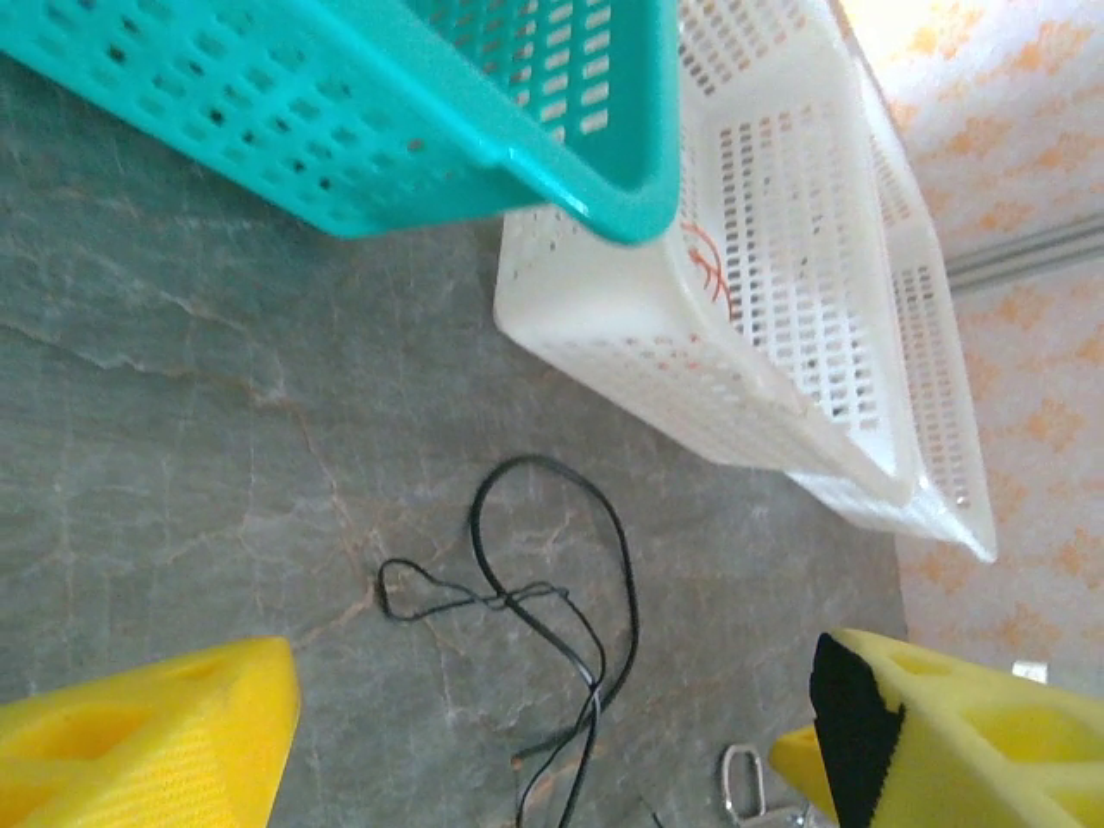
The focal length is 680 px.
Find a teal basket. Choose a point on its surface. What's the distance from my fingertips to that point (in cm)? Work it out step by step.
Where the fingertips would meet: pixel (552, 666), depth ≈ 9.4 cm
Teal basket: pixel (373, 116), depth ≈ 14.6 cm
Ahead = object depth - fingertip depth = 14.6 - 9.4 = 5.2 cm
Right of the fingertips ≈ -3.8 cm
Down from the fingertips ≈ -9.9 cm
Distance = √(ahead² + right² + down²) = √(5.2² + (-3.8)² + (-9.9)²) = 11.8 cm
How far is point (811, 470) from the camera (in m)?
0.347
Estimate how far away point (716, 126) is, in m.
0.497
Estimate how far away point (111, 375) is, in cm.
16.7
